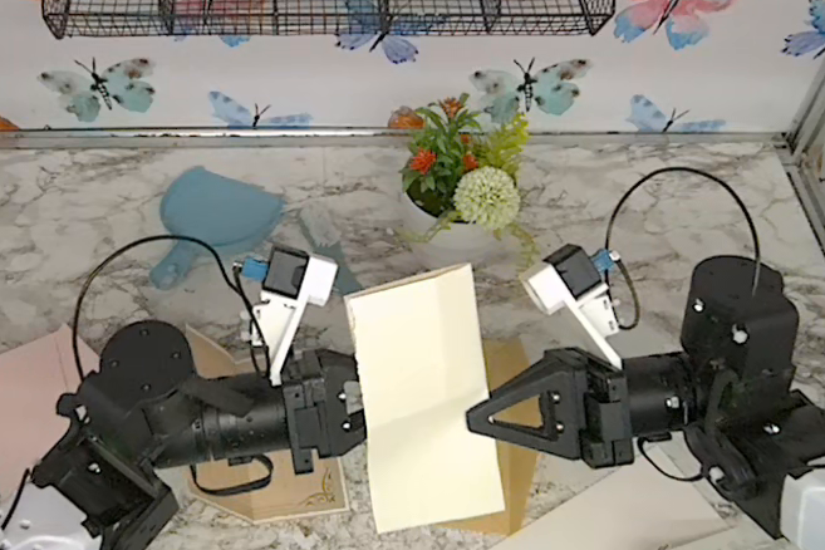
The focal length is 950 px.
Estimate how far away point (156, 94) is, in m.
1.232
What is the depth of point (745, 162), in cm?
121.8
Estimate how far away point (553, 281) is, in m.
0.661
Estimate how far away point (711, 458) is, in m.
0.624
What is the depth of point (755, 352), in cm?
60.9
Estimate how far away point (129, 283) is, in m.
1.097
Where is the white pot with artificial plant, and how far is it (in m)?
(461, 180), 0.980 m
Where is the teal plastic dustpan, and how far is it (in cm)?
(205, 209), 116.6 cm
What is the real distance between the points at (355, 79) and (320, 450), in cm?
65.8
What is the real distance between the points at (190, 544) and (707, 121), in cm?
86.9
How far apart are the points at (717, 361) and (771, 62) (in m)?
0.691
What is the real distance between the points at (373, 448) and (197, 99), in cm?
69.1
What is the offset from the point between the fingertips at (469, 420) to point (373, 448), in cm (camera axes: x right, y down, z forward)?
-7.0, 1.7, -1.9
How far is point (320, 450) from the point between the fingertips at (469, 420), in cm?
11.2
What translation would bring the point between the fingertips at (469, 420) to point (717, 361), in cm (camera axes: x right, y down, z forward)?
16.0, -4.8, -4.3
